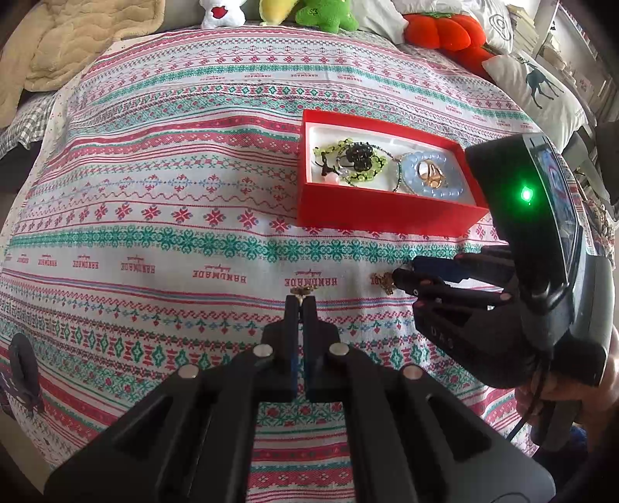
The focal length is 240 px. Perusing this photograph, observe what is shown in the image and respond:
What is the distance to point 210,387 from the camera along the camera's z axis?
6.5 cm

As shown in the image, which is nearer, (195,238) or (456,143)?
(195,238)

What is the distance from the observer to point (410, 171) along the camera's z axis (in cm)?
19.2

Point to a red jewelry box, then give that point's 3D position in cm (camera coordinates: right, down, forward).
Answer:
[382,218], at (6.8, -2.1, 18.7)

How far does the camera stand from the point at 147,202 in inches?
6.85

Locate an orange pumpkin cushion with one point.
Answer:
(444, 30)

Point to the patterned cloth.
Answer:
(154, 216)

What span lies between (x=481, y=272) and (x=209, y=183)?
0.229 m

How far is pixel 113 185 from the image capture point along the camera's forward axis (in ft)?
0.563

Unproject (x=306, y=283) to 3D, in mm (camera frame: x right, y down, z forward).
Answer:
(6, 31, 181)

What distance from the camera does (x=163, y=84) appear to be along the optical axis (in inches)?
10.53

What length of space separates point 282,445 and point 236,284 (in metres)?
0.122

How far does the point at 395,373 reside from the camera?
6.9 cm

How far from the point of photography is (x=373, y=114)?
0.259 metres

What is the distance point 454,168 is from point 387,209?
0.365 ft

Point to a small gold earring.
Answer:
(302,290)

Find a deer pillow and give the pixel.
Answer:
[537,85]

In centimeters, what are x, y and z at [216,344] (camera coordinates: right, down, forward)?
(-5.7, 6.9, 14.6)

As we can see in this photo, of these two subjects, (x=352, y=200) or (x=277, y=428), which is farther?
(x=352, y=200)

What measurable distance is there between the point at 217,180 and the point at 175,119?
129 mm

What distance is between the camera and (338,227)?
0.202m

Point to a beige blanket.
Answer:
(69, 42)
